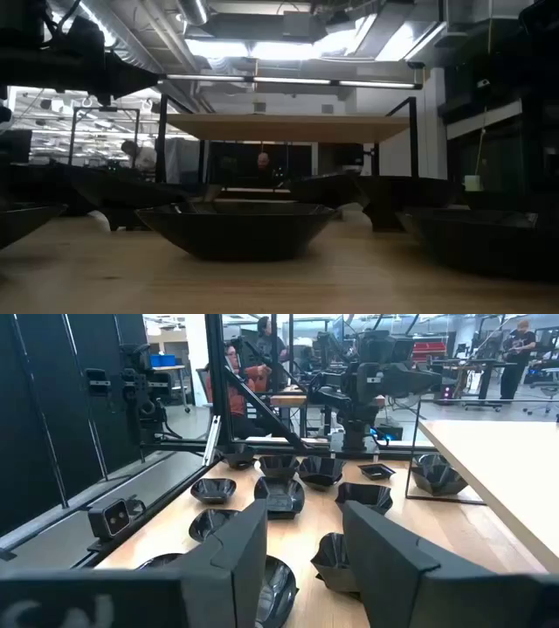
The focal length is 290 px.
Distance from the fingertips to the plates near (339,561): 10.0 inches.
